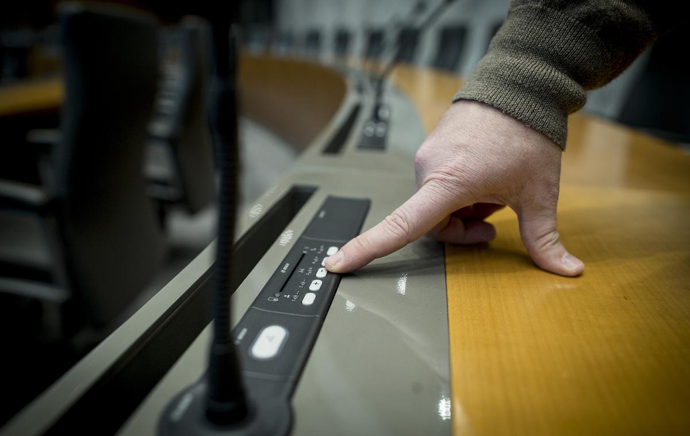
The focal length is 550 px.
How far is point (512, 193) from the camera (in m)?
0.505
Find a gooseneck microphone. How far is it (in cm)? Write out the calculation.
Pixel: (228, 161)
Edge pixels: (223, 23), (225, 423)
Size in the image = sqrt((225 - 223)^2 + (423 - 23)^2) = 400 px
Real size: about 23.0 cm
Depth = focal length * real size / size in the image = 550 * 23.0 / 400 = 31.6 cm
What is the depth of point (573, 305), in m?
0.469
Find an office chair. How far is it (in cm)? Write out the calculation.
Pixel: (183, 127)
Edge pixels: (178, 204), (190, 16)
Size in the image = sqrt((190 - 178)^2 + (204 - 16)^2) = 188 px
Real size: about 58.0 cm
Depth = focal length * real size / size in the image = 550 * 58.0 / 188 = 169.7 cm
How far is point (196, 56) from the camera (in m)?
1.623
